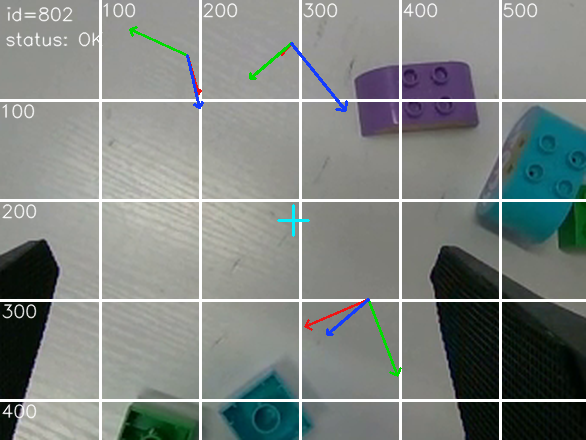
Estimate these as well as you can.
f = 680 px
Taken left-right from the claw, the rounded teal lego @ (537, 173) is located 132 millimeters right.
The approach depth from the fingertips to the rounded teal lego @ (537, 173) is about 123 millimeters.
